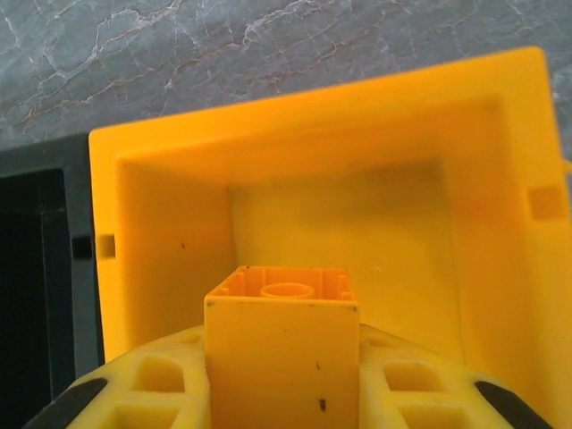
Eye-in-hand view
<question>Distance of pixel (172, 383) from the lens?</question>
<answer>around 7.0 centimetres</answer>
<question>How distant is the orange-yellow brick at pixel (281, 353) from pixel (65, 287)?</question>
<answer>around 18.5 centimetres</answer>
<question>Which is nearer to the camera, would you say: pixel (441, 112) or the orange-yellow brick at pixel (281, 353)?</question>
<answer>the orange-yellow brick at pixel (281, 353)</answer>
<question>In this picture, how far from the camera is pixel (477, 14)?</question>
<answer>around 15.0 centimetres</answer>
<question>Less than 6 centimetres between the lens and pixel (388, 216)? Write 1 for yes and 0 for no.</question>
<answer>0</answer>
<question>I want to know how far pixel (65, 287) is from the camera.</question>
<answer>around 19.7 centimetres</answer>
